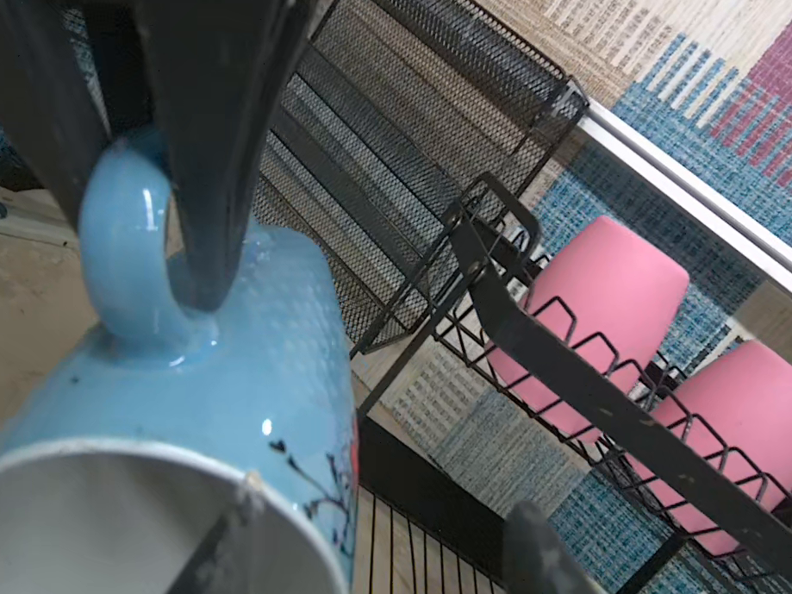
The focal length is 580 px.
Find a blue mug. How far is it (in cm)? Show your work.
Position in the image: (186, 398)
Edge pixels: (41, 384), (354, 519)
Apparent size = √((354 - 41)² + (519 - 384)²) = 341 px
Real size ≈ 6.9 cm
Distance from the camera = focal length × real size / apparent size = 580 × 6.9 / 341 = 11.7 cm
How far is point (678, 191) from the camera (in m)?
0.547
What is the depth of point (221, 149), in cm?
9.6
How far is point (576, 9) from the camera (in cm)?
64.2
